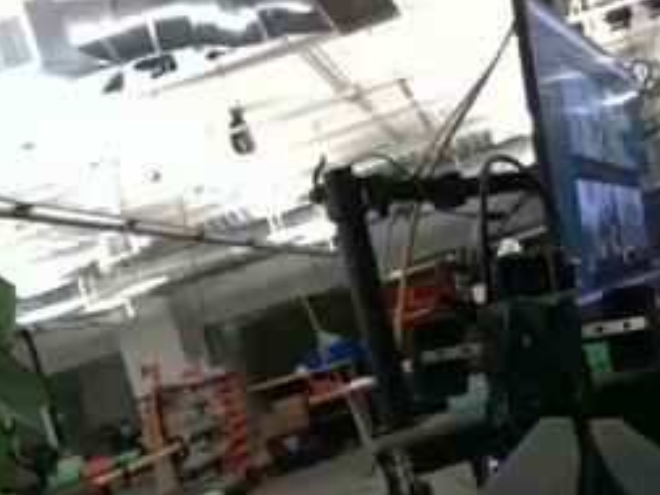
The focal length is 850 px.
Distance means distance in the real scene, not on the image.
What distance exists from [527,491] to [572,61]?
1.334 metres

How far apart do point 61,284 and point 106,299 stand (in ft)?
0.890

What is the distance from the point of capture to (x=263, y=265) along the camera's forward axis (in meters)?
5.654

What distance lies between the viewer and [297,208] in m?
5.663

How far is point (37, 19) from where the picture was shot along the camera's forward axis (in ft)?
15.100

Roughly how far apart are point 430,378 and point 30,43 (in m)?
4.368

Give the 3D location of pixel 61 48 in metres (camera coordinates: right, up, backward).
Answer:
(-1.275, 0.965, -4.584)

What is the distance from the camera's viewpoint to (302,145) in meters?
5.694

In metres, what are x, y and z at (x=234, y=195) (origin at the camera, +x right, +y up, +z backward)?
(-0.577, 0.325, -5.709)

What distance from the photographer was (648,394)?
118.7 cm

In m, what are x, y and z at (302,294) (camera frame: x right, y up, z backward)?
(-0.154, -0.310, -5.622)

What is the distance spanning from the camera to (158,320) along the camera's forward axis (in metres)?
5.635

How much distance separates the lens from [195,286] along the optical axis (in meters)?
5.662

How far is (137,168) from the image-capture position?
5.752 metres

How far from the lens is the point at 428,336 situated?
64.4 centimetres

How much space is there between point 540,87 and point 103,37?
377.2cm
